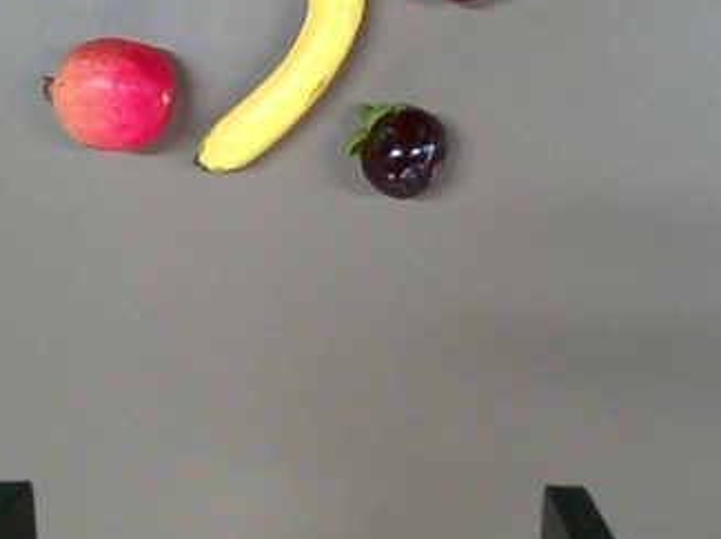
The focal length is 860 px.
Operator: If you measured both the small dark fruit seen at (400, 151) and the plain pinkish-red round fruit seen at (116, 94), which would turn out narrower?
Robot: the small dark fruit
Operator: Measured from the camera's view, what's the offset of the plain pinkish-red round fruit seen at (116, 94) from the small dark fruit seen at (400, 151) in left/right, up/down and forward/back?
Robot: 18 centimetres to the left, then 4 centimetres up, then 1 centimetre back
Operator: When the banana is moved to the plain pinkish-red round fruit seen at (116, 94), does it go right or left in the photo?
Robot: left
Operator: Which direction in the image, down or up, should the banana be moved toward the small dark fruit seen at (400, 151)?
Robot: down
